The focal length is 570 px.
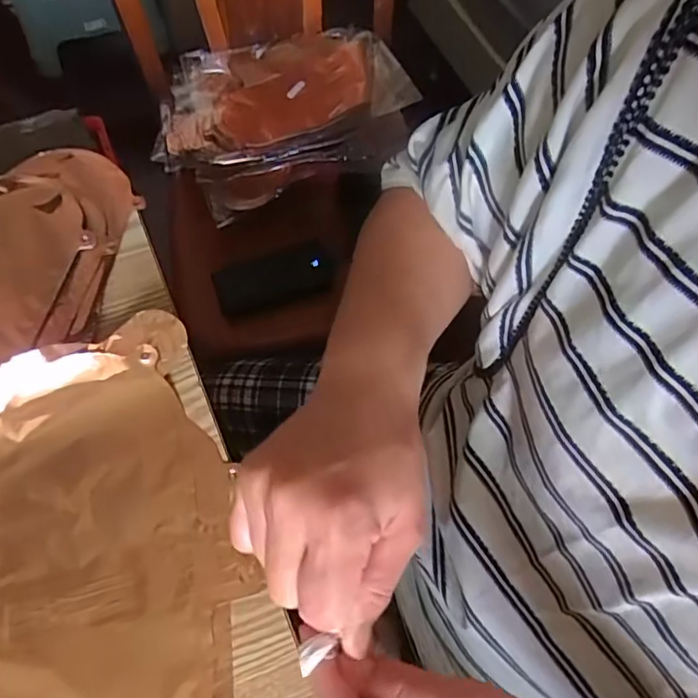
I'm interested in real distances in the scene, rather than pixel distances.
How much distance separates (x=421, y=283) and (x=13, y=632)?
0.958 ft

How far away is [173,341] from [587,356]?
0.25 metres

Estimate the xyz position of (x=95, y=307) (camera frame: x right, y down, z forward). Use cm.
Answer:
(-17.5, -2.9, 39.1)

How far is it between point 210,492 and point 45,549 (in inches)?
3.75

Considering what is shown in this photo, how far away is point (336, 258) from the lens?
32.54 inches

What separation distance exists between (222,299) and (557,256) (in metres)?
0.60

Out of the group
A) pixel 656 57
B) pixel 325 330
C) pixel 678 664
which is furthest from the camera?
pixel 325 330

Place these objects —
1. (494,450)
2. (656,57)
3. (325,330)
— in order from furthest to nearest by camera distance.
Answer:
(325,330)
(494,450)
(656,57)

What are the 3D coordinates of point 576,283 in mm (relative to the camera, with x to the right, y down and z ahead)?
(110, -32, 273)

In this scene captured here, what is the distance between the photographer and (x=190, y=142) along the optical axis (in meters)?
0.78

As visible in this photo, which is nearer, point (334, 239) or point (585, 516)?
point (585, 516)

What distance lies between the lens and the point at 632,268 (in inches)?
9.50

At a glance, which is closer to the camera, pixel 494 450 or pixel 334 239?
pixel 494 450

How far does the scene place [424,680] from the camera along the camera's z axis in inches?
9.03

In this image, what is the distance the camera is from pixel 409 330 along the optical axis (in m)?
0.31

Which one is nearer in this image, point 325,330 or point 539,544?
point 539,544

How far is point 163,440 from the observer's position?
34.5cm

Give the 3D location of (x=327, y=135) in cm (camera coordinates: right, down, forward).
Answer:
(-3.0, -29.9, 79.4)

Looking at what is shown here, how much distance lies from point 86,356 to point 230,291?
18.44 inches

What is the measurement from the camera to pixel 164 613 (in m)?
0.30

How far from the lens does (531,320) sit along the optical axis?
315 mm

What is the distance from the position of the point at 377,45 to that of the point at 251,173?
0.32 m

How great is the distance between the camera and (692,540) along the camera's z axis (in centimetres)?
23.2
